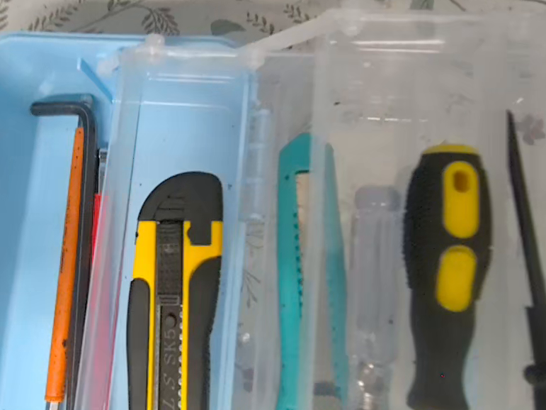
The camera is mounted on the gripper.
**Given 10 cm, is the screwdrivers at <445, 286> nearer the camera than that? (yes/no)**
No

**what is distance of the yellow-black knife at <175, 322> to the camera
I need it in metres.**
Somewhere near 0.197 m.

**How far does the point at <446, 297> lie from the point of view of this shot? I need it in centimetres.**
Roughly 16.3 cm.

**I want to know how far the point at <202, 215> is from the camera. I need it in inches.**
It's about 8.0 in away.

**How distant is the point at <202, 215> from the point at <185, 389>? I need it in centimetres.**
About 6.7 cm, straight-line.

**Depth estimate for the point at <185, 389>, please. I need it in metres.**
About 0.194 m.

